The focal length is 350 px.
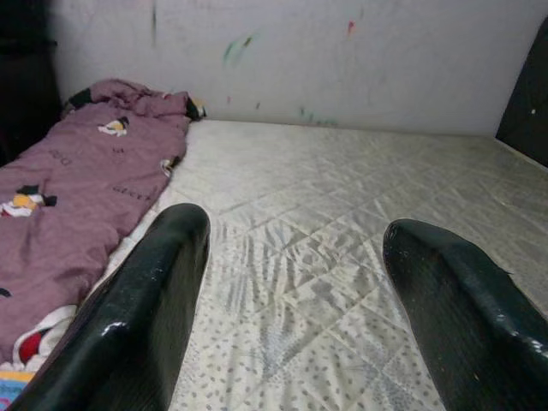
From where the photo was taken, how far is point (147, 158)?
3.137 ft

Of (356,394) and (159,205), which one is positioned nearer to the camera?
(356,394)

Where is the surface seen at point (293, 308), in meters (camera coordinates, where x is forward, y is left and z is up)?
(0.564, -0.026, -0.168)

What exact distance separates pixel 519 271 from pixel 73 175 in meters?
1.017

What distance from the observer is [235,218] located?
2.553ft

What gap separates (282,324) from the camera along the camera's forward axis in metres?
0.535

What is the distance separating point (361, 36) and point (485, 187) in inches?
26.67

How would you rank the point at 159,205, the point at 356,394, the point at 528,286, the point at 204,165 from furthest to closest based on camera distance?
the point at 204,165
the point at 159,205
the point at 528,286
the point at 356,394

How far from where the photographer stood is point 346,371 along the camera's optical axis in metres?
0.472

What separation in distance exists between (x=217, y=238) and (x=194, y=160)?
398 millimetres

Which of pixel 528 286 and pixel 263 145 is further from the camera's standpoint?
pixel 263 145

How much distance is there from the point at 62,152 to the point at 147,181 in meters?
0.283

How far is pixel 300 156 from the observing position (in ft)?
3.671

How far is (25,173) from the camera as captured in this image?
85.4cm

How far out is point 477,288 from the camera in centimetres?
6.5

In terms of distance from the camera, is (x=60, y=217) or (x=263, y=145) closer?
(x=60, y=217)

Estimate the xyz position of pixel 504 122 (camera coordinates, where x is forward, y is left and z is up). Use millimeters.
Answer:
(1366, -894, 319)

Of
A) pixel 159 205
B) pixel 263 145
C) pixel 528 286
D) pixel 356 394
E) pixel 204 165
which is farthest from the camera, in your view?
pixel 263 145

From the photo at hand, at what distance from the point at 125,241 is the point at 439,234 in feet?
2.247

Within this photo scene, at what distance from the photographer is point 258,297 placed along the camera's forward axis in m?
0.579

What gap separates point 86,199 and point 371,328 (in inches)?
25.35

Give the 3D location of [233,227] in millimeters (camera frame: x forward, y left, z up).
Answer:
(747, 93, -49)

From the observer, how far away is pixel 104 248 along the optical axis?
0.632m
